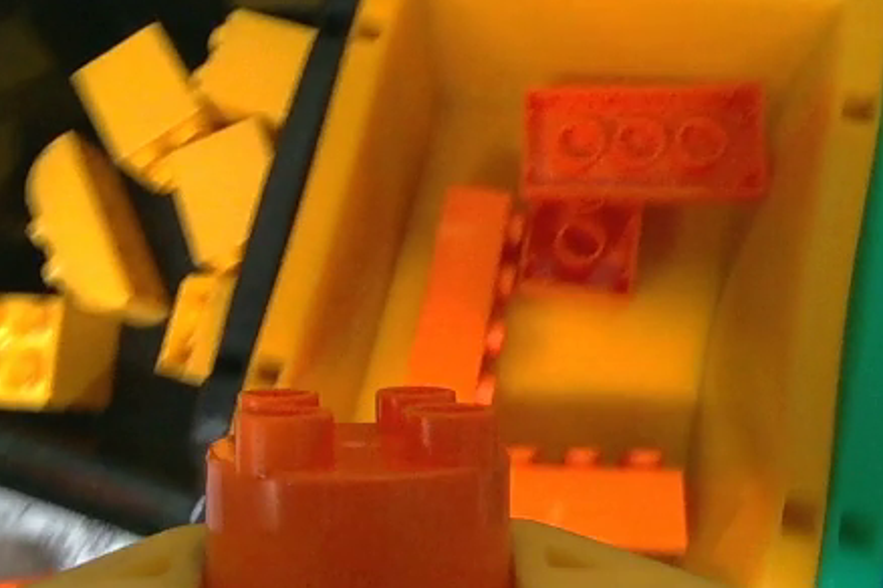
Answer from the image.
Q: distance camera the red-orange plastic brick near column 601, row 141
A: 22 centimetres
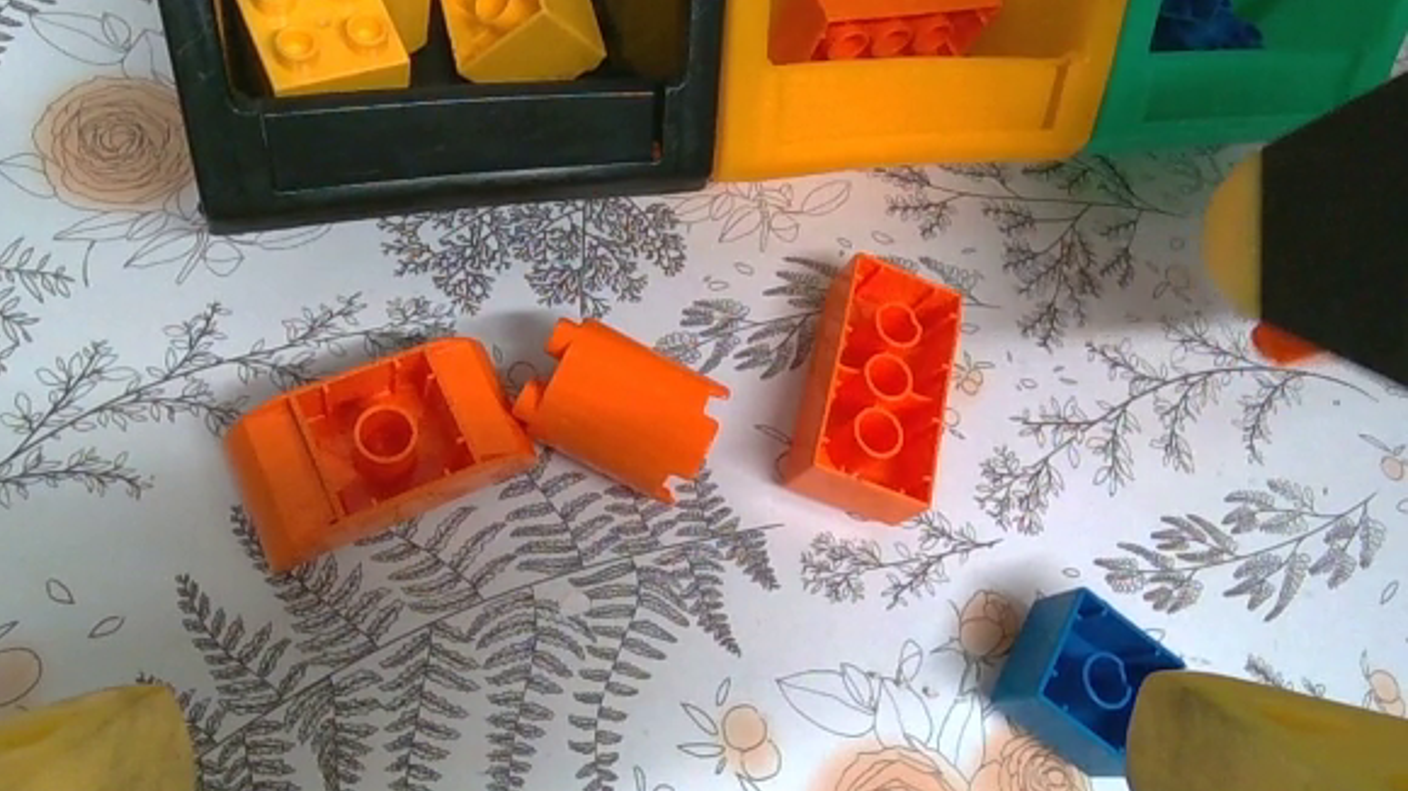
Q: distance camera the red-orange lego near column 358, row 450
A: 20 centimetres
